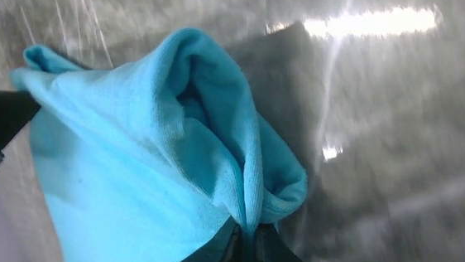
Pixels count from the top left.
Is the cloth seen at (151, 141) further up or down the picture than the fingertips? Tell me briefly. In the picture, the cloth seen at (151, 141) appears further up.
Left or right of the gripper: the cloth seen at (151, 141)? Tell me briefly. From what I can see, left.
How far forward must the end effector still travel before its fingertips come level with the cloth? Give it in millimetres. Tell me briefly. 10 millimeters from the fingertips.
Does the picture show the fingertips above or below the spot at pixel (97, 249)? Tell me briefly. The fingertips appear above the spot at pixel (97, 249) in the picture.
